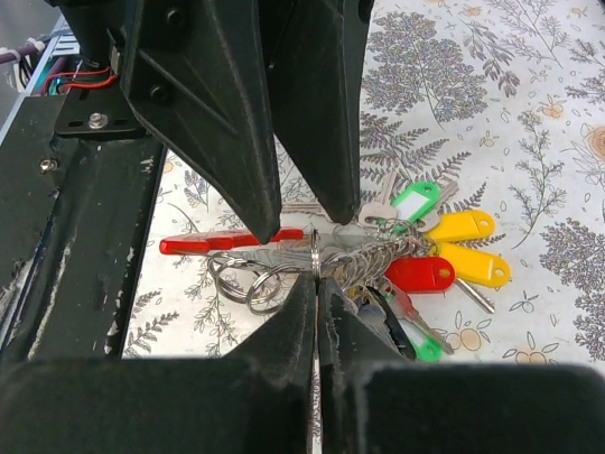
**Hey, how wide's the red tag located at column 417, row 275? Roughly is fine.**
Roughly 2 centimetres.

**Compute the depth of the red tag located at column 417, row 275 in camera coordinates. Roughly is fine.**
Roughly 26 centimetres.

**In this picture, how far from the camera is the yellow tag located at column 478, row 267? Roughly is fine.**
Roughly 26 centimetres.

